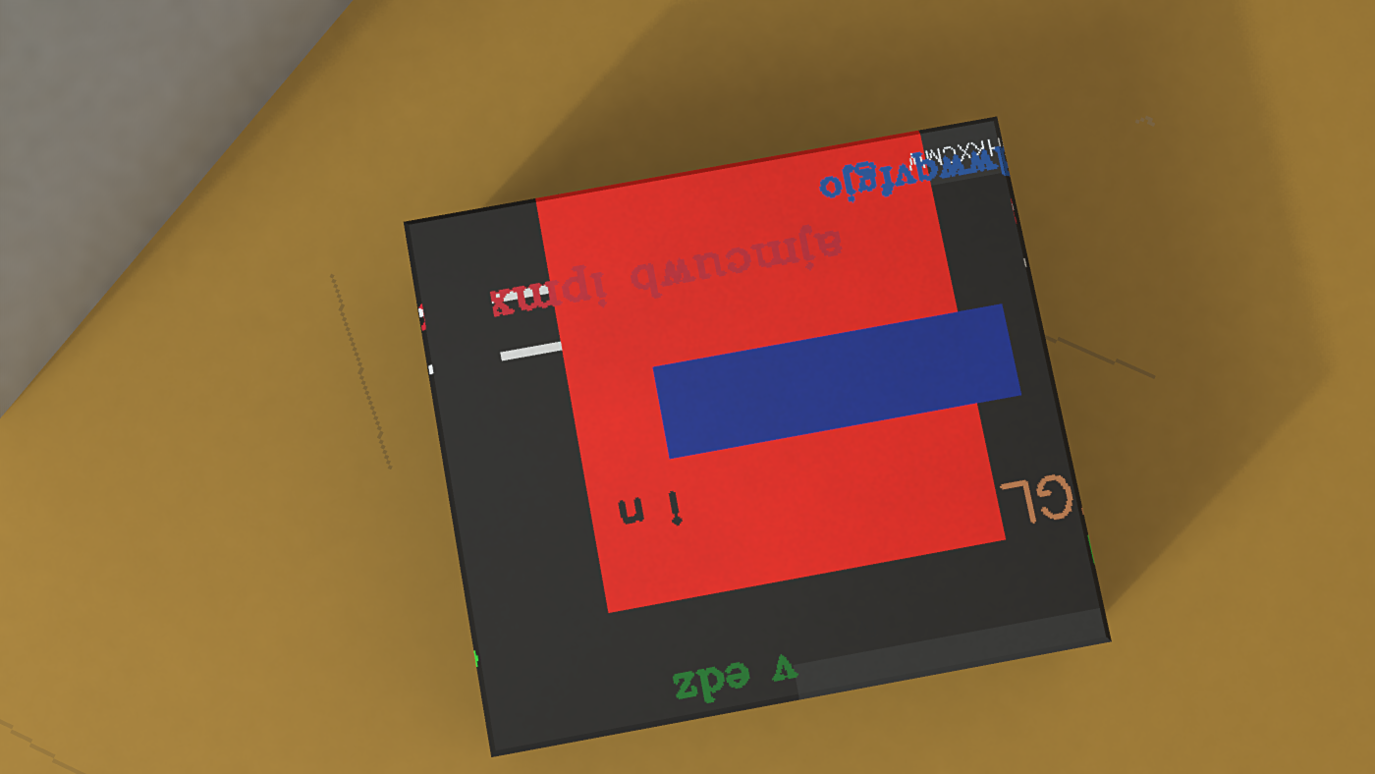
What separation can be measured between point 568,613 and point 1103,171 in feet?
0.360

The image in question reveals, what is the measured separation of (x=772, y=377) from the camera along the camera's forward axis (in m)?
0.265

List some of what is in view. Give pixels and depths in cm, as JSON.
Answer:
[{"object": "box", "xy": [750, 436], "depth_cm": 26.3}]

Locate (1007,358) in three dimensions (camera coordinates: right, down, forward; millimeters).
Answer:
(44, -4, 265)

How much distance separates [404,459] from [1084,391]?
0.103 m

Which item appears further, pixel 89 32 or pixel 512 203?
pixel 512 203

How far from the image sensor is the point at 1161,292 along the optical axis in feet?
0.968

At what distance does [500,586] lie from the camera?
0.260 metres

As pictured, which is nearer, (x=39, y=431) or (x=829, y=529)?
(x=829, y=529)

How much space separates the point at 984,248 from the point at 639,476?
0.057 m

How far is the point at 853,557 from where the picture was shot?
26.1 centimetres

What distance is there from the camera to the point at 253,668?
0.936 ft

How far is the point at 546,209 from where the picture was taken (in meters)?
0.269

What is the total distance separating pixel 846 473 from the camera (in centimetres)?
26.2

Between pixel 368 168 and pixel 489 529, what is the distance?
0.224 ft

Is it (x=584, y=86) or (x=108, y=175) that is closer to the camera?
(x=108, y=175)

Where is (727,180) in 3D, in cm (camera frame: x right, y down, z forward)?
(0.6, -2.9, 26.9)

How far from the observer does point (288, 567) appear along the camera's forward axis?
28.8cm
